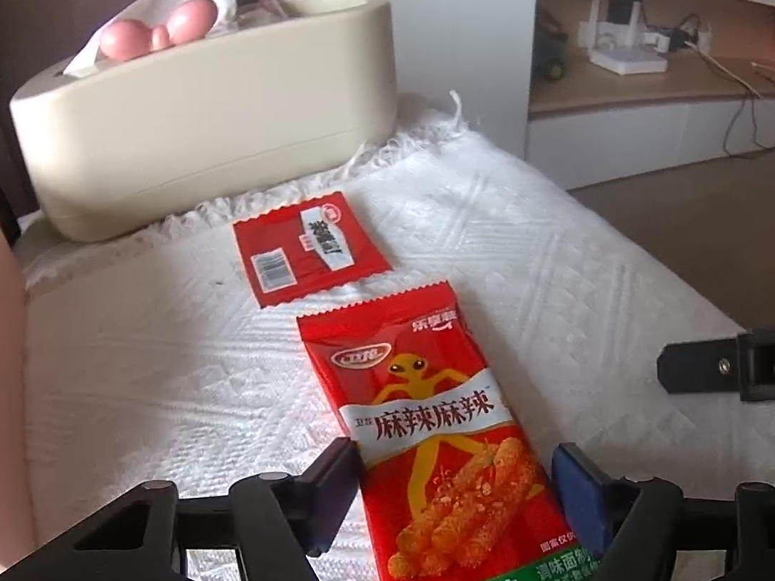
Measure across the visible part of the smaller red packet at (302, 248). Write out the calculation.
Physical size: about 6.0 cm
Endpoints: (244, 267), (363, 230)
Size in the image = sqrt((363 - 244)^2 + (267 - 230)^2) = 125 px
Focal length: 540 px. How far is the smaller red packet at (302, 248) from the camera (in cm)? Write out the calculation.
Distance from the camera = focal length * physical size / size in the image = 540 * 6.0 / 125 = 25.9 cm
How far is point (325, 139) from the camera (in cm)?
29.5
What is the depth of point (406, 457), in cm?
15.6
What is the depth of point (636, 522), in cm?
8.3
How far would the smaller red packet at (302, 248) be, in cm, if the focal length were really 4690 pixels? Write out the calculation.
Distance from the camera = focal length * physical size / size in the image = 4690 * 6.0 / 125 = 225.1 cm
